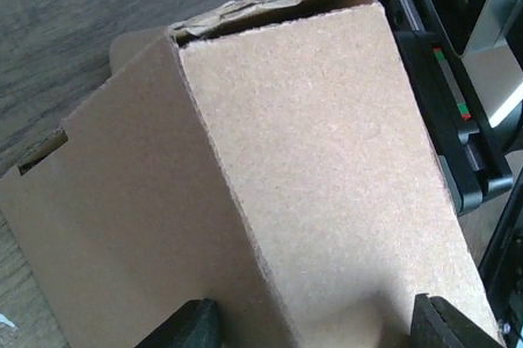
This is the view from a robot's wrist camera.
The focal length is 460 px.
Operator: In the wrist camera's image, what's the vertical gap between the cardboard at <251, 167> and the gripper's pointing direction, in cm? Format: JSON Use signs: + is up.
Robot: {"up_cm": 3.9}
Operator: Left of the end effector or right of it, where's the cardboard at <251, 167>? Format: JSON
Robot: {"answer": "left"}
